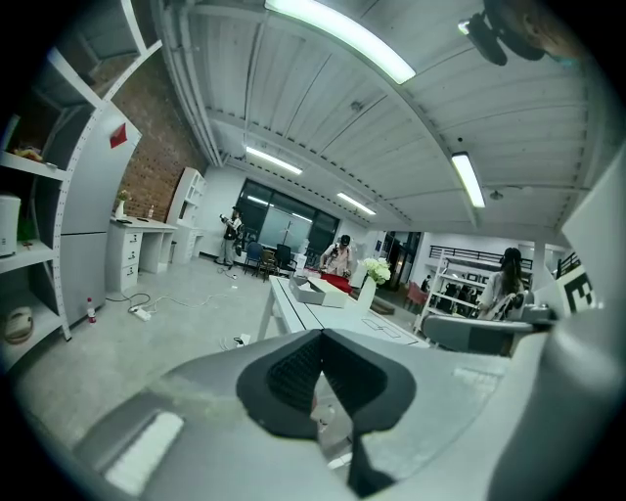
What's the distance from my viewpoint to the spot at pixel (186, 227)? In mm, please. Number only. 2240
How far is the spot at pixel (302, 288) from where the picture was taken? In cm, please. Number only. 77
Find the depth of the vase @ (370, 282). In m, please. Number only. 0.72
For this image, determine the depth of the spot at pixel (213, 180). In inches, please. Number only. 129
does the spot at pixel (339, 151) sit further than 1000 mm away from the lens yes
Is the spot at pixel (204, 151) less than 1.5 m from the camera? no
